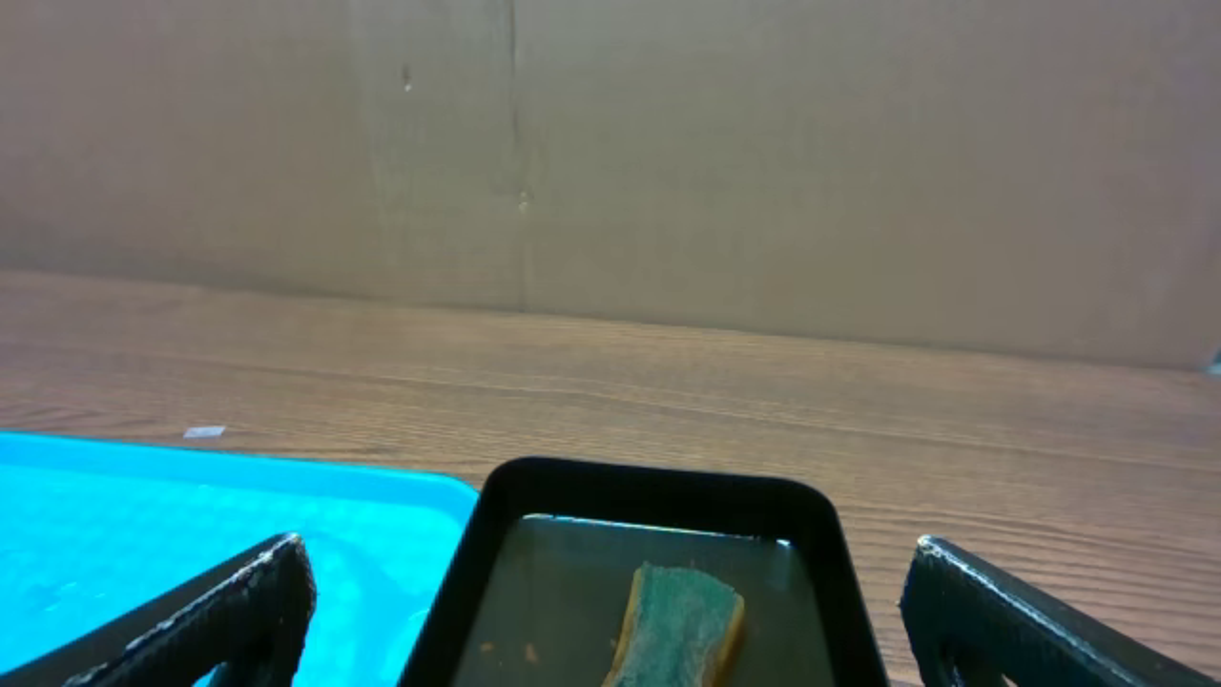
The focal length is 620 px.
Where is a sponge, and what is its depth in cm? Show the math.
Location: (680, 632)
Opposite edges: (625, 621), (733, 652)
Apparent size = sqrt((733 - 625)**2 + (652 - 621)**2) = 112 px
Physical size ~ 4.6 cm
Depth = focal length * physical size / apparent size = 620 * 4.6 / 112 = 25.5 cm
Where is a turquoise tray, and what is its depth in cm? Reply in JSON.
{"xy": [124, 516], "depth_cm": 36.2}
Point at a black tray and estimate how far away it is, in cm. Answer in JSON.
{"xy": [575, 518], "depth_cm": 36.8}
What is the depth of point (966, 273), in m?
0.580
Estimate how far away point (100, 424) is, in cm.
44.9
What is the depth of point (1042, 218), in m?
0.548
